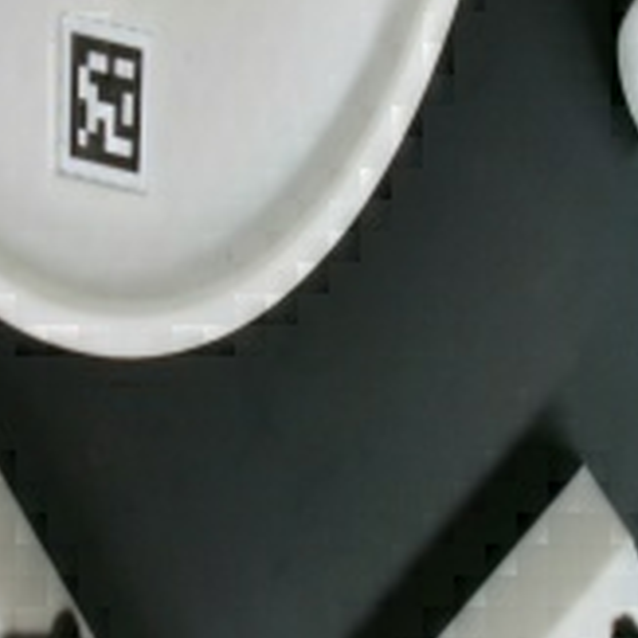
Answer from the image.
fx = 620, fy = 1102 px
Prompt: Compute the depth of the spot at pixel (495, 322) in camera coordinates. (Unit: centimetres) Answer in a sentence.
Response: From the lens, the spot at pixel (495, 322) is about 19.9 centimetres away.

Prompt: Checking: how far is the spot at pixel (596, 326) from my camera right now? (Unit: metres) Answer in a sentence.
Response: The spot at pixel (596, 326) sits 0.202 metres from the camera.

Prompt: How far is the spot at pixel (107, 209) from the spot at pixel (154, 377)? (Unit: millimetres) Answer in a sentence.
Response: The distance separating the spot at pixel (107, 209) and the spot at pixel (154, 377) is roughly 33 millimetres.

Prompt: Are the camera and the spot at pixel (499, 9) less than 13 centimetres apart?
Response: no

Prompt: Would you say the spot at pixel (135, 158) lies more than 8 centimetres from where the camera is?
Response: yes

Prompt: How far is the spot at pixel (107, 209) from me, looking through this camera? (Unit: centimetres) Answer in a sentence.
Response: The spot at pixel (107, 209) has a depth from the camera of 18.4 centimetres.

